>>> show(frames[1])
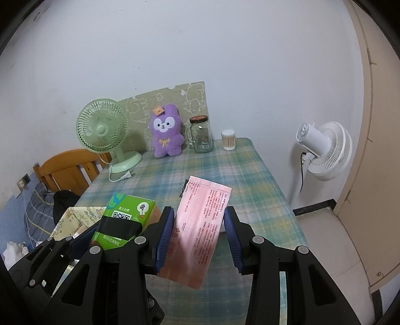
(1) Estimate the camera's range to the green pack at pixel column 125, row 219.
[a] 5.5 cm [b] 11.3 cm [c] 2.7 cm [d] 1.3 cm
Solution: b
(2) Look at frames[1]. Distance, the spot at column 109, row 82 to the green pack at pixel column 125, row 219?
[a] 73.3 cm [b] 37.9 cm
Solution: a
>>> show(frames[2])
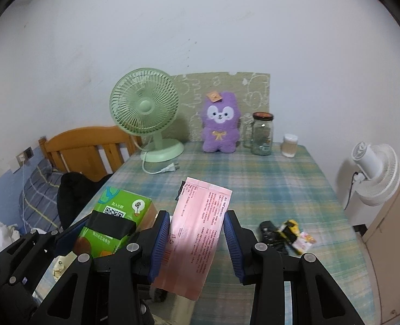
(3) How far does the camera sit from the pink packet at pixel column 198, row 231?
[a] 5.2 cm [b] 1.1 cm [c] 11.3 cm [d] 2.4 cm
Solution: c
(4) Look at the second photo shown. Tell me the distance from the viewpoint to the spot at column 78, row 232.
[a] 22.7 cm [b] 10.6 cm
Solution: b
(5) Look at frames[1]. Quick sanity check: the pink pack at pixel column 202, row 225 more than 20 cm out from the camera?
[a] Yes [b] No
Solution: b
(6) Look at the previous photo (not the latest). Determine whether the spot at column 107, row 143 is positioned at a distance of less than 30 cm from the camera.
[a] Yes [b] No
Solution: b
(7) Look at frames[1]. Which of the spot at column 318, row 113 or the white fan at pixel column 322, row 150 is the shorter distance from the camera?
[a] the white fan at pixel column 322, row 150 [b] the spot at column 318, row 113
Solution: a
